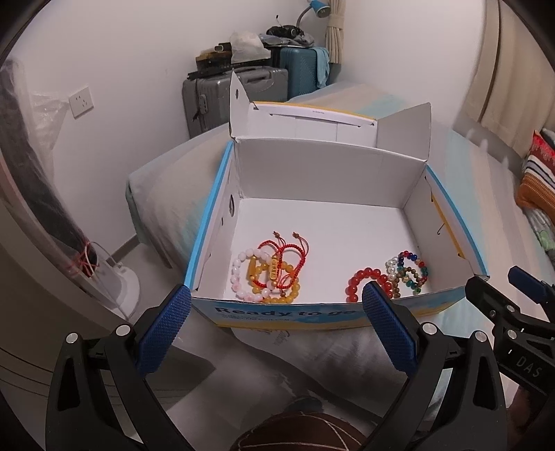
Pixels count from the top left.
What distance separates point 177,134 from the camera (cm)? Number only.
86.3
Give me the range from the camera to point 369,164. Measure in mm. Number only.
321
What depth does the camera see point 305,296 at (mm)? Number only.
273
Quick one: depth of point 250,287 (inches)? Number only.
11.0
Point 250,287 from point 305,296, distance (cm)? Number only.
7.5
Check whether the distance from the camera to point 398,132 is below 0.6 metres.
Yes.
